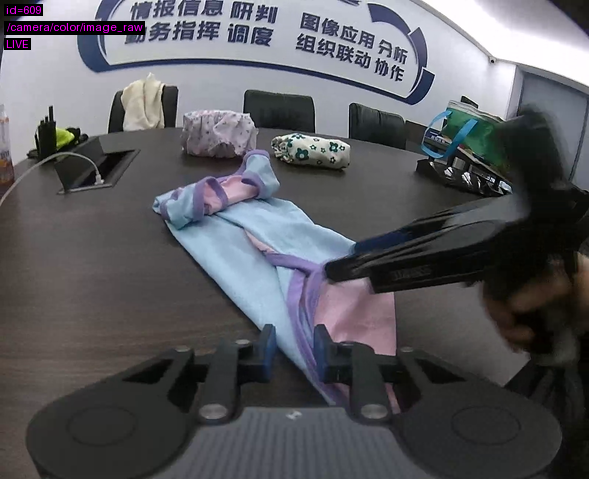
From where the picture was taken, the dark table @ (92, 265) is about 0.21 m away.
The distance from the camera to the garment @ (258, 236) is 0.26 m.
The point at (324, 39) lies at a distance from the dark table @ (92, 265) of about 3.08 m.
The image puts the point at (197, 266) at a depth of 0.24 m.
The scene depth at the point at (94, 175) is 0.42 m.
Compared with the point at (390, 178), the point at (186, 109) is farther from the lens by 1.49 m.
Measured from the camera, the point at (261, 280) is 0.22 m away.
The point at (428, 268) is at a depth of 0.14 m.
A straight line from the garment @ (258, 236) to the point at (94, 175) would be 0.43 m long.
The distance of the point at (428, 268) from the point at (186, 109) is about 2.72 m.
